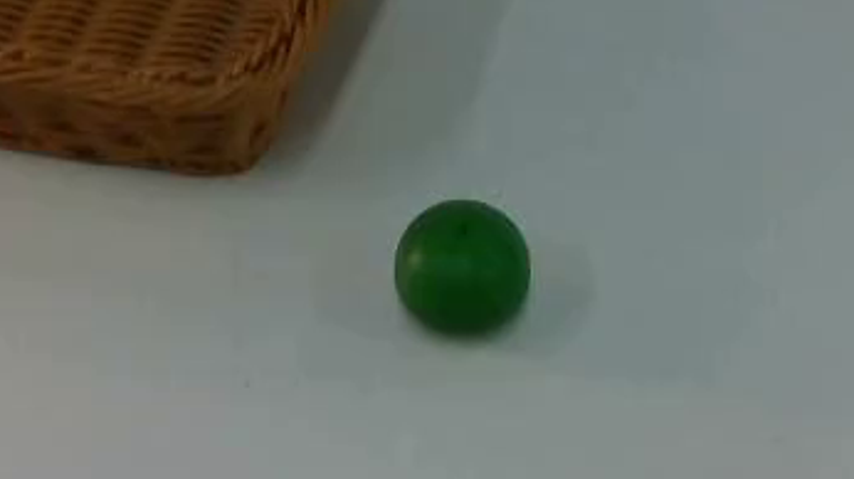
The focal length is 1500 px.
Input: How wide must the gripper open to fit around the green ball at 460,267 in cm? A rough figure will do. Answer in JSON.
Output: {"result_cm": 4}
Input: I want to know how far the green ball at 460,267 is from the camera. Use cm. A rough figure will do. Answer in JSON.
Output: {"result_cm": 46}
